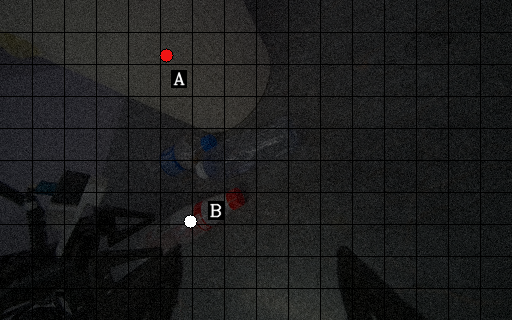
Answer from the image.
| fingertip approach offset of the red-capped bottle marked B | 15.0 cm |
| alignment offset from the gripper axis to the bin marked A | left 10.3 cm, then up 8.9 cm |
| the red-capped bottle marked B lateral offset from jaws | left 10.6 cm |
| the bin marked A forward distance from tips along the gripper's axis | 17.0 cm |
